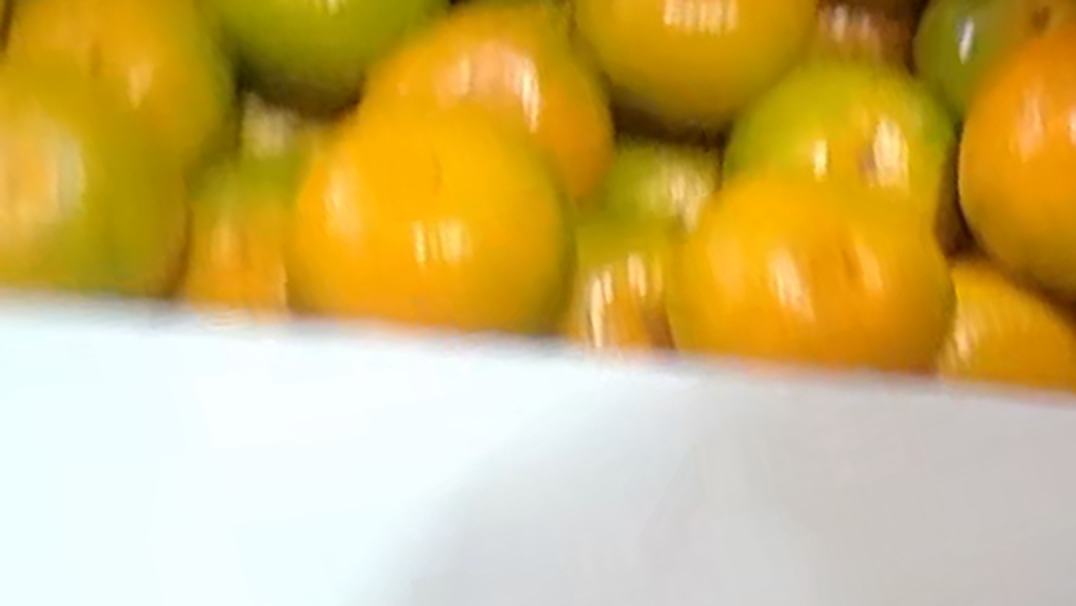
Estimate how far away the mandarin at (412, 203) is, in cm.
35.7
